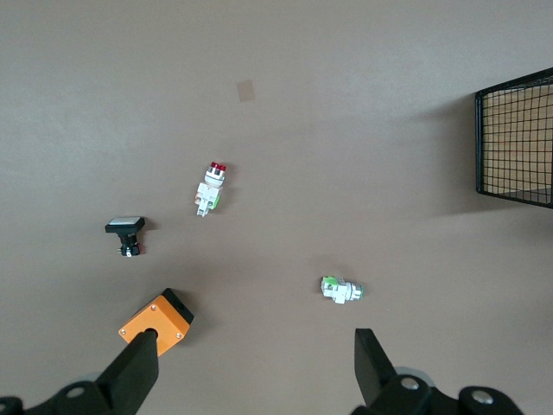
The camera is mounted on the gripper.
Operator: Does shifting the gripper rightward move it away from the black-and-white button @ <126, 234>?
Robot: Yep
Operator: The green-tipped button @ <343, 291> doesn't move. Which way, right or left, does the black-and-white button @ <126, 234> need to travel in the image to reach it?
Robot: Right
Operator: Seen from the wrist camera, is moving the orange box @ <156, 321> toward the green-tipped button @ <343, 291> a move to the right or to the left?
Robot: Right
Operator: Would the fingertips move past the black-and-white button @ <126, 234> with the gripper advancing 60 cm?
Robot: Yep
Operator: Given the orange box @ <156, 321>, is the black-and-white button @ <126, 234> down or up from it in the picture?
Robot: Up
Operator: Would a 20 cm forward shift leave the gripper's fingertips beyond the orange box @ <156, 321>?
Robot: Nope
